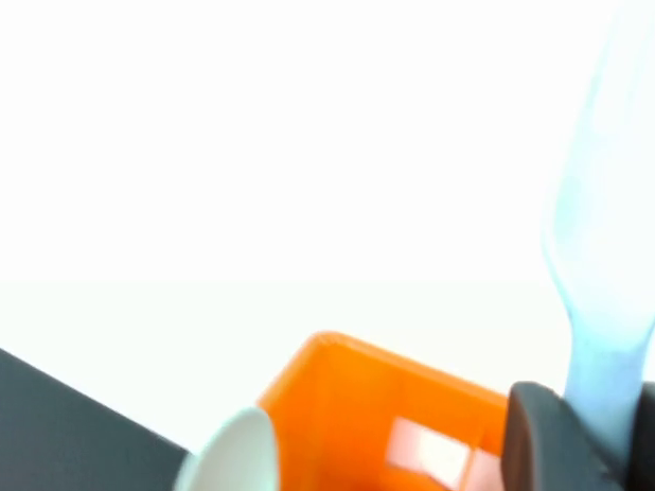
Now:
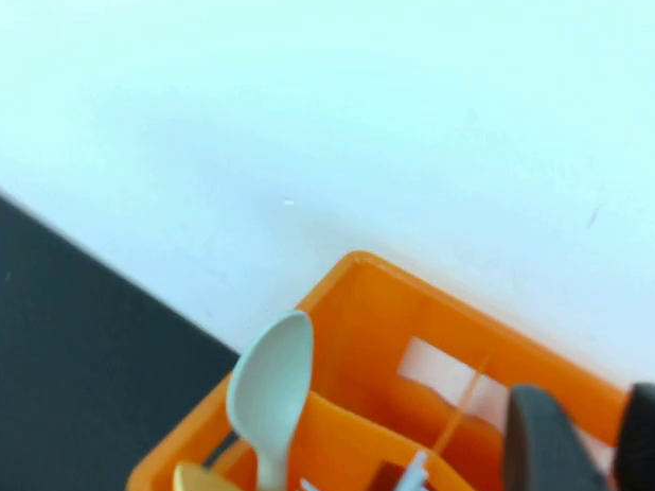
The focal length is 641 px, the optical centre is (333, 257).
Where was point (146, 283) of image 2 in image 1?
[106, 396]
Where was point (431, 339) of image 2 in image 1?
[416, 418]
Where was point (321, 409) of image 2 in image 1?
out of view
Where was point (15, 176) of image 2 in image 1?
out of view
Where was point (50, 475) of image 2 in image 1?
out of view
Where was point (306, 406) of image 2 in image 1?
out of view
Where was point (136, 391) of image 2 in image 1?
out of view
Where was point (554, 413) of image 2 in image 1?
on the gripper
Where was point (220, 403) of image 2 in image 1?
out of view
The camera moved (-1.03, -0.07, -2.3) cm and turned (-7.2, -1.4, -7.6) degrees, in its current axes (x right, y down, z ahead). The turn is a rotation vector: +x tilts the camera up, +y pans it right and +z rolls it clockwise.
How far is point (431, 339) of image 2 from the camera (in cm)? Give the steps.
In image 1: (416, 418)
Lens distortion: small
Corrected for the turn = (416, 418) rotated by (7.2, 1.4, 7.6) degrees = (413, 345)
Disparity in x = 413 − 431 = -18 px
Pixels from centre = 413 − 333 = 80 px
Depth = (focal length × move right − pixels from centre × move ahead) / disparity = (641 × (-1.03) − 80 × (-2.3)) / (-18) = (-660.23 − (-184)) / (-18) = -476.23 / (-18) = 26.5 cm
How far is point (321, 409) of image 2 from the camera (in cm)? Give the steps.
In image 1: out of view, so can't triangulate
Estimated depth ≈ 22.7 cm
